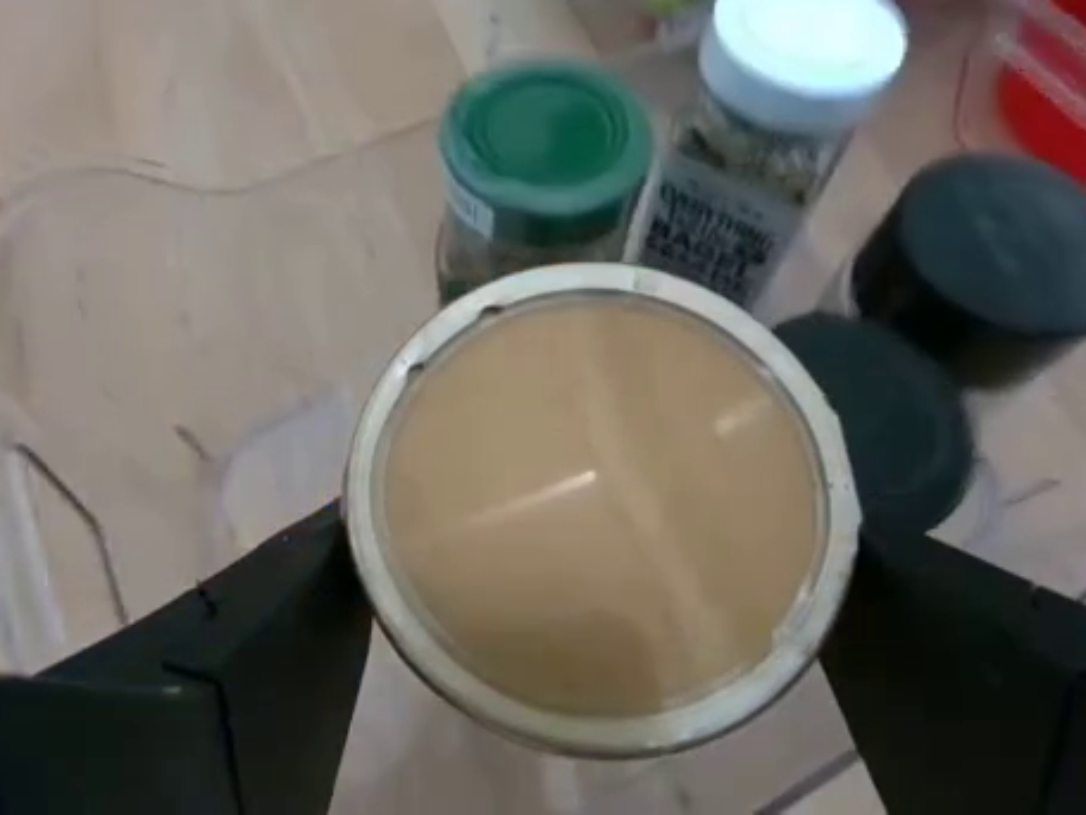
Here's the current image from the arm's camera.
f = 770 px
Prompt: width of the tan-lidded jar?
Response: Roughly 5.9 cm

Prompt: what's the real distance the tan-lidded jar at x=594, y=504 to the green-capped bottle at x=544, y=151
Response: Roughly 9.1 cm

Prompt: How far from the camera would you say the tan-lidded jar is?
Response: Roughly 9.1 cm

